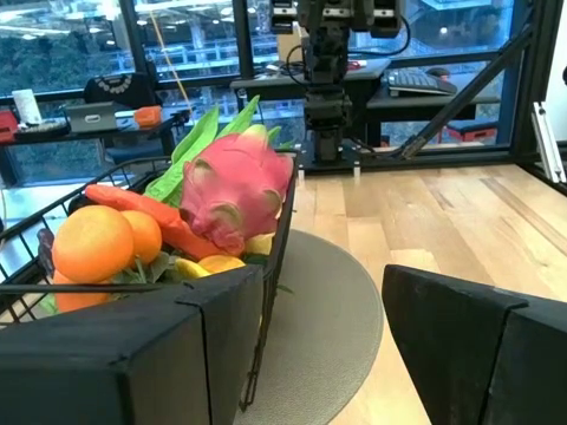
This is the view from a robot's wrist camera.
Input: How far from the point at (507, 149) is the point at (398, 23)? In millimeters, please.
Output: 376 millimeters.
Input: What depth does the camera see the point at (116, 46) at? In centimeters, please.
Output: 340 centimeters.
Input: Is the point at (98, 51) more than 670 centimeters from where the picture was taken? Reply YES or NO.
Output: NO.
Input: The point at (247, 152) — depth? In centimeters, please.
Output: 30 centimeters.
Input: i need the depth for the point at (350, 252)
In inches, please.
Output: 19 inches.
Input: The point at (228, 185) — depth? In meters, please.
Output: 0.28 meters.
